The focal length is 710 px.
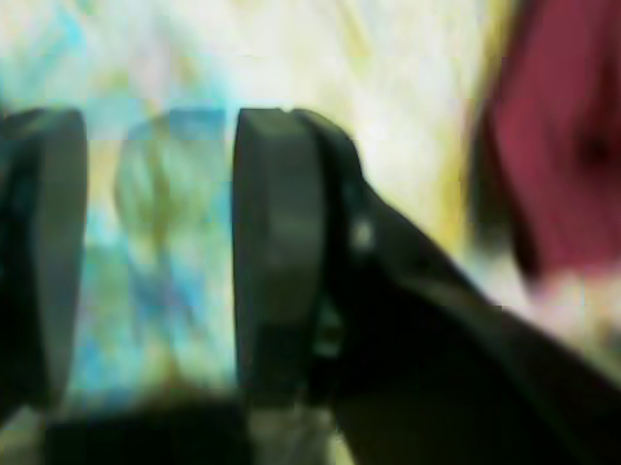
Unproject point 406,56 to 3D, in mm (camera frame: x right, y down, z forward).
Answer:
(18, -34, 141)

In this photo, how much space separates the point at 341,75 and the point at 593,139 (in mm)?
58

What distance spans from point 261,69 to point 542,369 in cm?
8.1

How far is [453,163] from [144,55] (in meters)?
0.067

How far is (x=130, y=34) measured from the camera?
0.122m

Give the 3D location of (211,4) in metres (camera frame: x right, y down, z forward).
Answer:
(-0.018, -0.042, 0.125)

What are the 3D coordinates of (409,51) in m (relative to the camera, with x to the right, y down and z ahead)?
(0.018, -0.035, 0.141)

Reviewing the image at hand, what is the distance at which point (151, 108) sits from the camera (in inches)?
5.05

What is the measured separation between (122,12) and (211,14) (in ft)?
0.054

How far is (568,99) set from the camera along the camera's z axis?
154 mm

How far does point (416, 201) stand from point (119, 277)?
0.206 feet

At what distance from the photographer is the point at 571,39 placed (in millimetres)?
150

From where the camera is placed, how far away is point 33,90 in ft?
0.394

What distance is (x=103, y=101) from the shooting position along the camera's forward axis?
12.5cm

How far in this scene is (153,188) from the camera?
0.438 ft

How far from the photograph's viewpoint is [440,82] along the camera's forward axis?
0.145 m

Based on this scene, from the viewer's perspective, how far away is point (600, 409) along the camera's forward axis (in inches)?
2.67

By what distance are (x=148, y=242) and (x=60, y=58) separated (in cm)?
4.0
